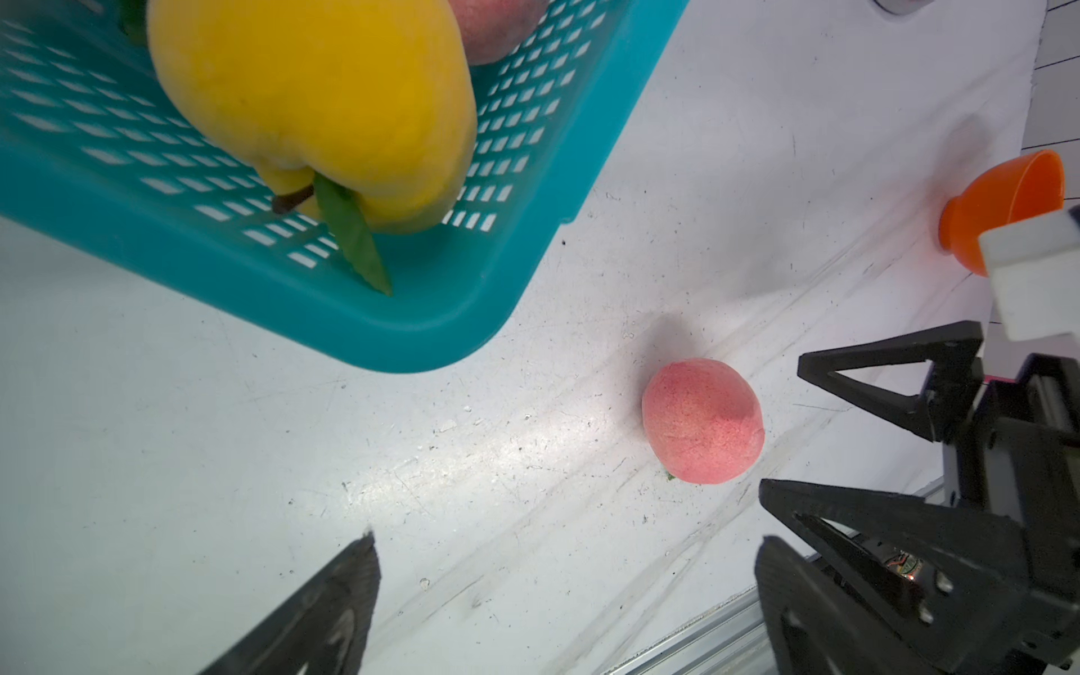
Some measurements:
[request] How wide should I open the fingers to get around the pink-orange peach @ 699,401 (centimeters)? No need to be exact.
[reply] 7cm
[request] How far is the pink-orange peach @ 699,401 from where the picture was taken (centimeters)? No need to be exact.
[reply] 22cm
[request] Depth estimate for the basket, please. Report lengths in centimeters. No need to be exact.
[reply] 8cm
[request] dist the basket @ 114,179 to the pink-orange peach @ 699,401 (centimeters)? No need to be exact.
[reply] 24cm
